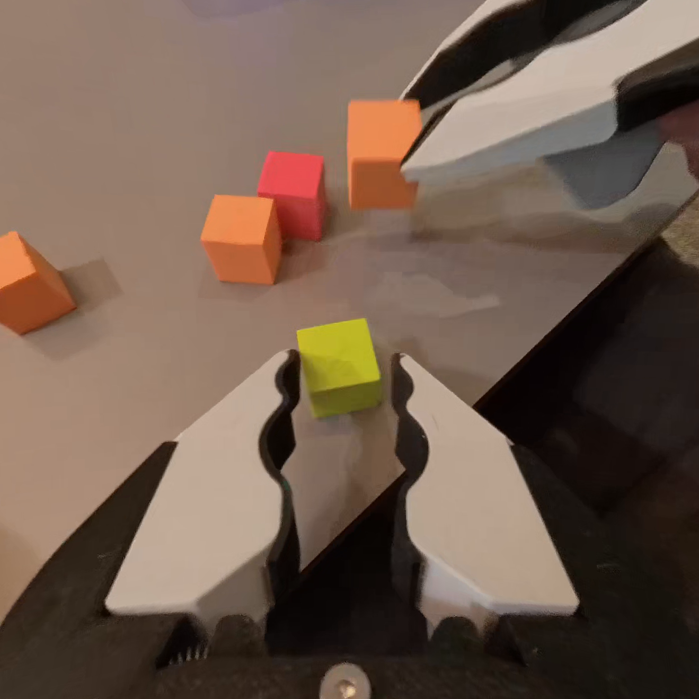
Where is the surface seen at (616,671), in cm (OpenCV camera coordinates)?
(3.5, 4.2, 5.1)

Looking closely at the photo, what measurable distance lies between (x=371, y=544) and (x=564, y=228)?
0.170m

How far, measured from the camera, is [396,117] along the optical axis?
162mm

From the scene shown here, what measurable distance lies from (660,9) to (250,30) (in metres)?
0.252

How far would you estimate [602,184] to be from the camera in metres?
0.152

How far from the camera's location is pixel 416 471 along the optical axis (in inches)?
4.00

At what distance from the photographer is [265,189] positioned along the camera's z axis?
190mm

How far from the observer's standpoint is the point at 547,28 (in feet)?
0.480

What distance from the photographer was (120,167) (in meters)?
0.236

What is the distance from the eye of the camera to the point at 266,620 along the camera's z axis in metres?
0.141

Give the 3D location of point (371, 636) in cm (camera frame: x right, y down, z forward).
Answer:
(0.8, 10.7, 14.6)

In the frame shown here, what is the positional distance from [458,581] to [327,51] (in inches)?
12.03

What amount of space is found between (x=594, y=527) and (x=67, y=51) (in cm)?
36.7

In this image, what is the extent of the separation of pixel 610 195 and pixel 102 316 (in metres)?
0.206

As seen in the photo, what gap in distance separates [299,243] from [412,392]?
0.393 feet

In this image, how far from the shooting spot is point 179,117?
25.4 centimetres

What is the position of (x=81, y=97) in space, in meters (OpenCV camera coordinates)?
(-0.152, -0.139, 0.263)

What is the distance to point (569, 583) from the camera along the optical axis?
0.203 ft
